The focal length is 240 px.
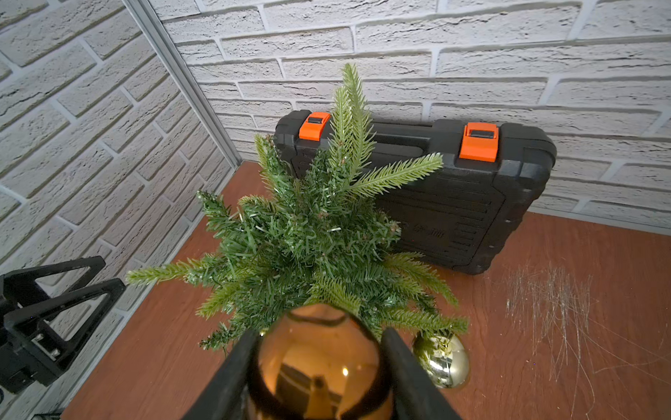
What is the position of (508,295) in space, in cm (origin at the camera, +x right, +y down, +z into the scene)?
(30.8, 14.1, 45.7)

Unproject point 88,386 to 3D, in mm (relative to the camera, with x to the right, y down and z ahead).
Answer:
(-526, 351, 491)

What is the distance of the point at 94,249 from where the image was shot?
1.765ft

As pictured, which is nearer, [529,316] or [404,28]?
[404,28]

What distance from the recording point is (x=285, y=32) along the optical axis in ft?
1.549

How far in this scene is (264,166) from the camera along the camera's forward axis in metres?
0.204

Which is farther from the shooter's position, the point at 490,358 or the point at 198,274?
the point at 490,358

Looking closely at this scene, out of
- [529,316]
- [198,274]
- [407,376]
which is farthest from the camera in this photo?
[529,316]

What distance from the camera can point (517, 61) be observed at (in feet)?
1.246

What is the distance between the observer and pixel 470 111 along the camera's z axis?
0.463 metres

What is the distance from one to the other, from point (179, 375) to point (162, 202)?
42.8 centimetres

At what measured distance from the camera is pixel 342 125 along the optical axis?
0.731 feet

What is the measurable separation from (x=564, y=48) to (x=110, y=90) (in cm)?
82.8

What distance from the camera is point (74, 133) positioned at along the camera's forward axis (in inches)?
18.15

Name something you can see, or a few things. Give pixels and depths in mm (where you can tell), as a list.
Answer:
- shiny gold ornament (440,360): 249 mm
- shiny copper-brown ornament (316,363)
- black case (474,202): 328 mm

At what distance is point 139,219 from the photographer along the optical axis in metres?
0.624

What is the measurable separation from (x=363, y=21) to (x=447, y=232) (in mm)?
357

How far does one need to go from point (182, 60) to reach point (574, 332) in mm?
992
